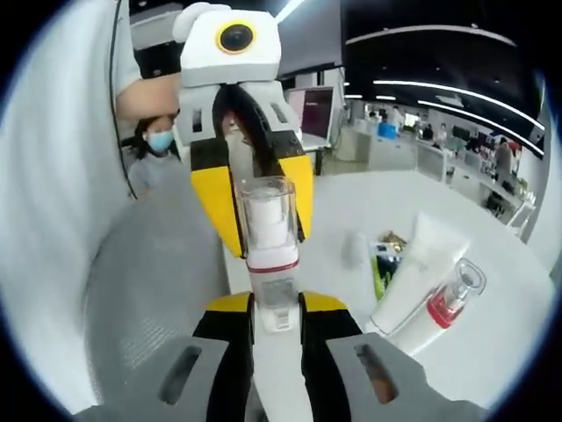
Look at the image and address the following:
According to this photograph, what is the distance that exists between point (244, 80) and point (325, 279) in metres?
0.306

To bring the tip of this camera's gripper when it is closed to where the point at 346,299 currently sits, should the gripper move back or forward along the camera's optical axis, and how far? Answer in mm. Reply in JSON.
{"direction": "forward", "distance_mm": 132}

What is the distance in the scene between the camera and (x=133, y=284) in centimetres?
26.1

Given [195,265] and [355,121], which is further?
[355,121]

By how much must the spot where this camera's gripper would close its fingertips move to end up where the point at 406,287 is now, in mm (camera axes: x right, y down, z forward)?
(115, 19, 14)

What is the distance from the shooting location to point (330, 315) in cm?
7.8

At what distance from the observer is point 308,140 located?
71.6cm

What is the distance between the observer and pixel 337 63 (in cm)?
41.5

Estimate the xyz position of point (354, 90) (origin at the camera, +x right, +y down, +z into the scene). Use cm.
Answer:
(203.9, -325.5, 390.1)

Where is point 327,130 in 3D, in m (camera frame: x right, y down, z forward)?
(0.195, -0.317, 0.660)

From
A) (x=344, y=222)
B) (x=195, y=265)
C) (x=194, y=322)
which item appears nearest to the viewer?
(x=194, y=322)

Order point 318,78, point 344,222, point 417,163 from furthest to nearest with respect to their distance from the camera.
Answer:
point 417,163
point 318,78
point 344,222

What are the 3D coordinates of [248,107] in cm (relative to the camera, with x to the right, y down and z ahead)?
(-2.3, -7.8, 12.3)

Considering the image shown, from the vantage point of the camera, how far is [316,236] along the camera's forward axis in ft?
1.341

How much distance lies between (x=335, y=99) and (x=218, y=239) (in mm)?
632

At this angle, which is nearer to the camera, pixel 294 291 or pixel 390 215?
pixel 294 291

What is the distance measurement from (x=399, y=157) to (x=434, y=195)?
6.490 feet

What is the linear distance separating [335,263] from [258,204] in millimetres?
298

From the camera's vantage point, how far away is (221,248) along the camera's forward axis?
0.375 metres

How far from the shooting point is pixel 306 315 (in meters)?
0.080

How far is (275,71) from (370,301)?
327 mm

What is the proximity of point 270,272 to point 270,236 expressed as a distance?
20 millimetres

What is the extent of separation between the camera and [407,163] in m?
2.040

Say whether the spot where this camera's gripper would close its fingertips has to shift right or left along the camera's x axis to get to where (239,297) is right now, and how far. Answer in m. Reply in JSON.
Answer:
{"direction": "left", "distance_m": 0.033}

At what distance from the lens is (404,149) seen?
204.8cm

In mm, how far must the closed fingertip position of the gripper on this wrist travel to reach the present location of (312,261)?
223

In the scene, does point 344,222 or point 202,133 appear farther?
point 344,222
